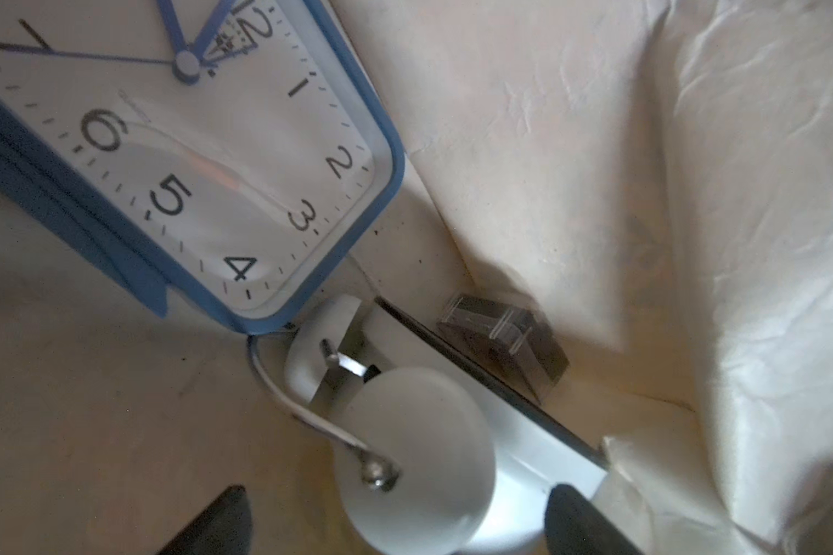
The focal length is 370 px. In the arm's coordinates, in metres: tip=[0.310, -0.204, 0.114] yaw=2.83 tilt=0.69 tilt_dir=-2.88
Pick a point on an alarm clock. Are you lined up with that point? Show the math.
Alarm clock: at (166, 105)
Spot straight below the gripper: (397, 506)
Error right in the image: about -0.041 m
Error up in the image: about 0.104 m
Image right, in the arm's axes = (cos(yaw), sin(yaw)) = (cos(2.83), sin(2.83)) = (-0.952, 0.307)
Image up, in the arm's axes = (-sin(yaw), cos(yaw)) = (-0.307, -0.952)
Move = error right * image right + error up * image up = -0.041 * (-0.952, 0.307) + 0.104 * (-0.307, -0.952) = (0.007, -0.112) m
Goal = tip + move = (0.310, -0.204) + (0.007, -0.112) = (0.317, -0.316) m
Length of the move = sqrt(0.007^2 + (-0.112)^2) = 0.112 m
Lined up (within 0.02 m)? 0.112 >= 0.02, so no
